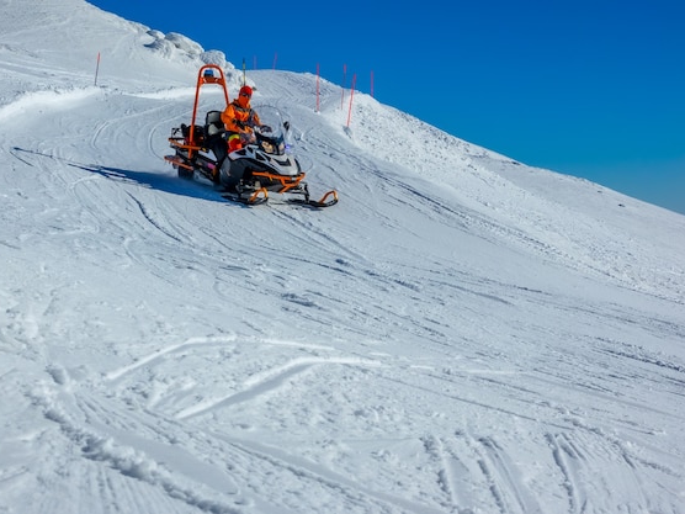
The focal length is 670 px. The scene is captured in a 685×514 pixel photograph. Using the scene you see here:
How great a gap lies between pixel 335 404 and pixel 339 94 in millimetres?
26260

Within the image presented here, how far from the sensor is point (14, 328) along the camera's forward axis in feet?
15.0

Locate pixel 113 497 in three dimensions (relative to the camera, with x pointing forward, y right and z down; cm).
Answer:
(276, -94, 99)

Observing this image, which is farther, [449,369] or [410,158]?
[410,158]

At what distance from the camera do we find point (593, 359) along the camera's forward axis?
6014 mm

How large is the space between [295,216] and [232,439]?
7.95 meters

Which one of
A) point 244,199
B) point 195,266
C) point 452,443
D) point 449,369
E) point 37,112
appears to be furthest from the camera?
point 37,112

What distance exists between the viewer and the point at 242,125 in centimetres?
1235

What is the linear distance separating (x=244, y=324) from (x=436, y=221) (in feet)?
23.3

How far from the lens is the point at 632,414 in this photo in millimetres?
4685

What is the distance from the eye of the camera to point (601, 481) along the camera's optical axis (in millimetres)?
3544

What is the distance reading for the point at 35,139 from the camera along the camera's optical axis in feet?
48.2

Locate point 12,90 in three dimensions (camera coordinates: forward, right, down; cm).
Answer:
(1891, -927, -468)

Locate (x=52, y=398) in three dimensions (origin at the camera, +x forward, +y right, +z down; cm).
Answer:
(364, -157, 77)

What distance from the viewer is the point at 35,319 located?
15.7 ft

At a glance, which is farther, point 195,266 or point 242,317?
point 195,266

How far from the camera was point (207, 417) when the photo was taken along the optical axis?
145 inches

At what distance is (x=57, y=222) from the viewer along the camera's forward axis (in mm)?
8972

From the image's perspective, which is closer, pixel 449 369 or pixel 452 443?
pixel 452 443

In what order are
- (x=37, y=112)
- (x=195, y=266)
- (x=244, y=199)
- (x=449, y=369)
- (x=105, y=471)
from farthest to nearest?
(x=37, y=112), (x=244, y=199), (x=195, y=266), (x=449, y=369), (x=105, y=471)

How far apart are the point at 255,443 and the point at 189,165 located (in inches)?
407

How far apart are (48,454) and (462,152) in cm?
2466

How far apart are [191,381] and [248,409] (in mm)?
514
